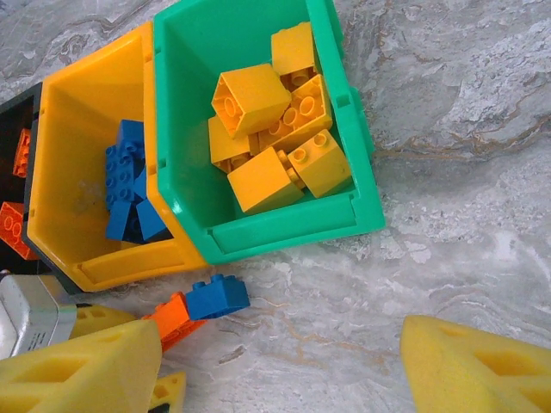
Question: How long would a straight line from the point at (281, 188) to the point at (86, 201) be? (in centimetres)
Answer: roughly 17.6 centimetres

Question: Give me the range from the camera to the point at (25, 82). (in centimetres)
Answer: roughly 45.4 centimetres

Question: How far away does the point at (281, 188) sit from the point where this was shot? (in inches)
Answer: roughly 8.6 inches

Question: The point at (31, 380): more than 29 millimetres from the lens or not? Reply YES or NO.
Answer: YES

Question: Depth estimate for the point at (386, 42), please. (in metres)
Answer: roughly 0.251 metres

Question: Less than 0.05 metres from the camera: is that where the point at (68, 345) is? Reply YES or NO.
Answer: NO

